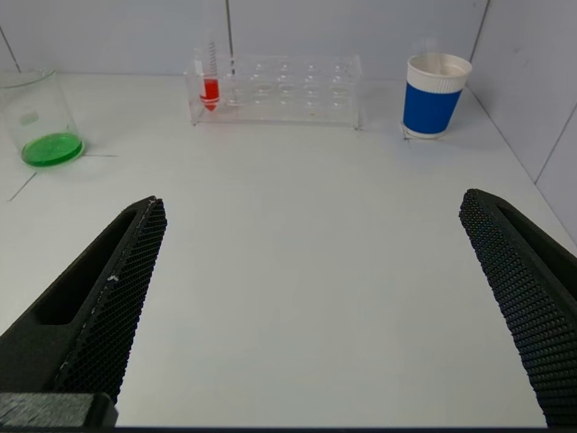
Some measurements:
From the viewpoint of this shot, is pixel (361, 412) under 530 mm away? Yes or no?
Yes
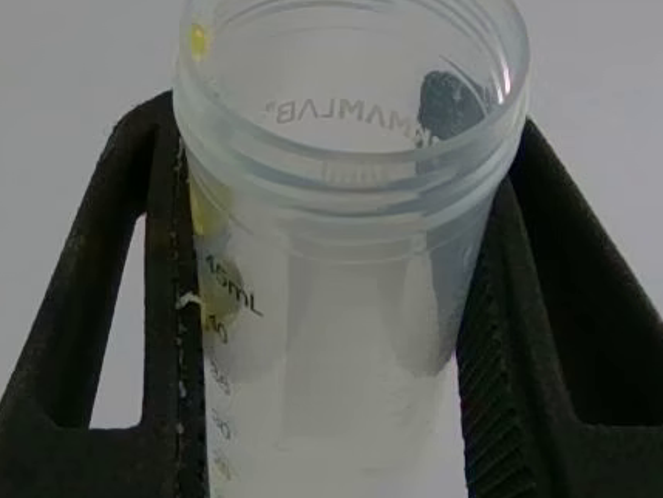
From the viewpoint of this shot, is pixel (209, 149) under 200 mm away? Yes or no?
Yes
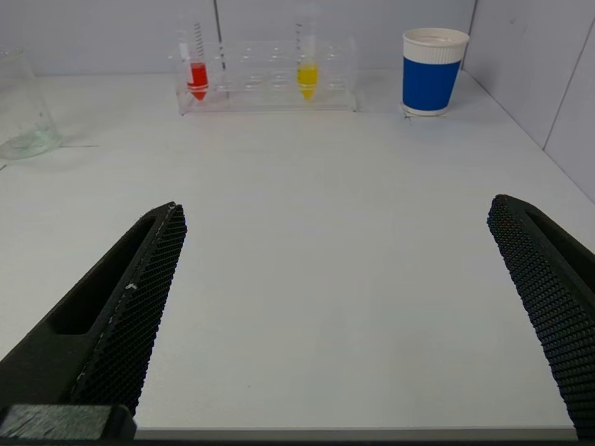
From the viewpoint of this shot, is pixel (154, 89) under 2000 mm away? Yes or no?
Yes
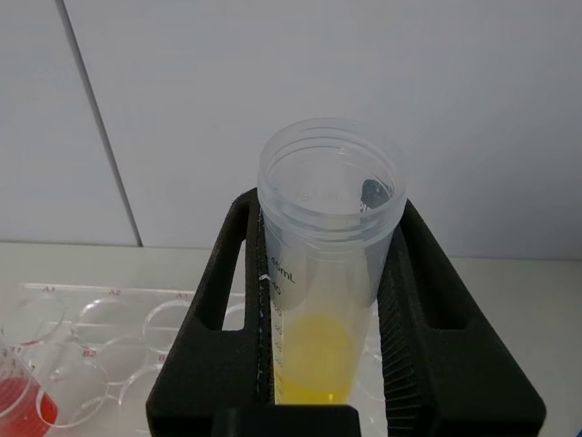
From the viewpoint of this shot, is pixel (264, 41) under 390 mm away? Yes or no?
Yes
